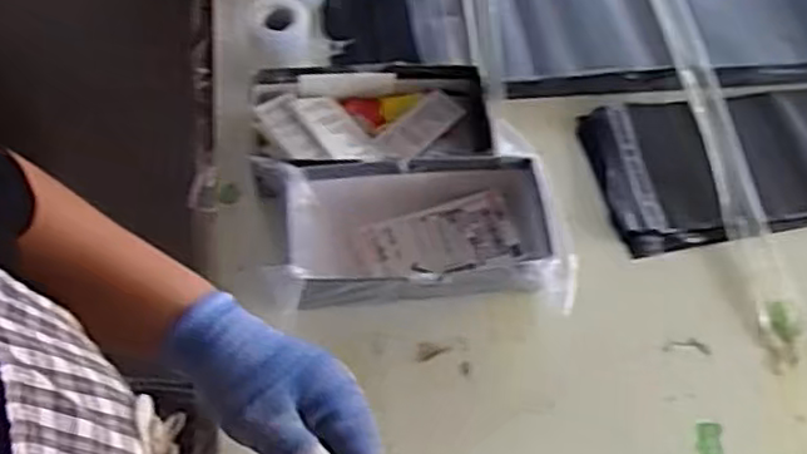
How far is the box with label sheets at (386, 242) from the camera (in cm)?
69.5
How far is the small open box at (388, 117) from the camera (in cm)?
75.1
